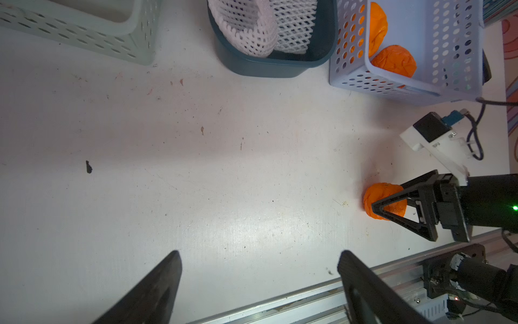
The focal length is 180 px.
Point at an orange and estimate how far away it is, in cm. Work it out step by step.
Pixel: (394, 60)
Edges: (379, 52), (416, 66)
Size in pixels = √((416 − 379)² + (66 − 52)²) = 40 px
True size ≈ 5.9 cm
Distance = focal length × true size ÷ size in pixels = 180 × 5.9 ÷ 40 = 26.6 cm
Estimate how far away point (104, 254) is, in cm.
20.7
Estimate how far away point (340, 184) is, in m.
0.308
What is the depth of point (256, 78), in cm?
26.6
